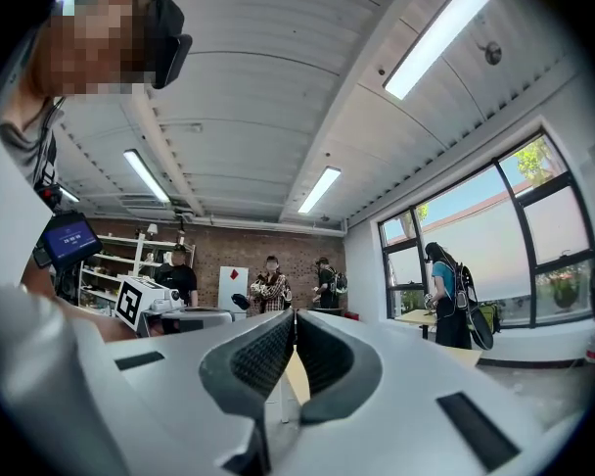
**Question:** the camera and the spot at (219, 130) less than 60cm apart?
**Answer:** no

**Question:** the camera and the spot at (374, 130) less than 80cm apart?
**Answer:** no

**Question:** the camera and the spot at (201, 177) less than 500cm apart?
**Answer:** yes

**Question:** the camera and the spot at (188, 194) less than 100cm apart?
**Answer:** no

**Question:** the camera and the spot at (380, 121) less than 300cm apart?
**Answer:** yes

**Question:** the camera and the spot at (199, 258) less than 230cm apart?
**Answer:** no

